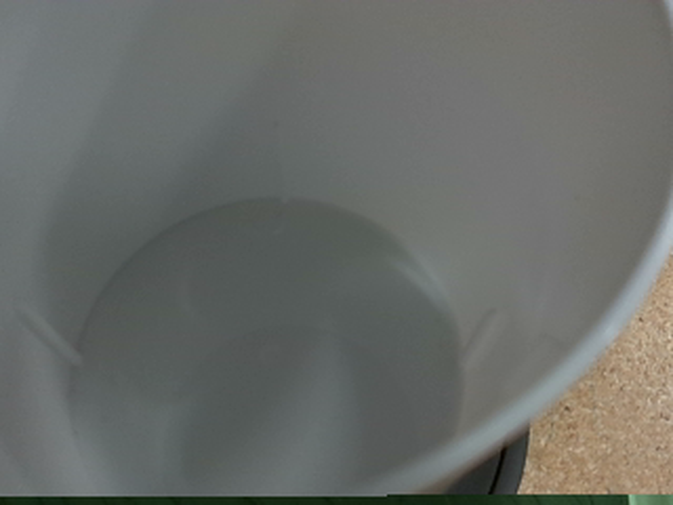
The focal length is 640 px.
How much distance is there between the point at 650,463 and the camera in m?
0.169

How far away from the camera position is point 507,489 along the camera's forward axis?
0.137m

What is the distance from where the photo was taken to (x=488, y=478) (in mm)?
137

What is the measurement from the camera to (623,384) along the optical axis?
0.181 metres

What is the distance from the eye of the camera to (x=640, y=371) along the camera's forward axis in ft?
0.601
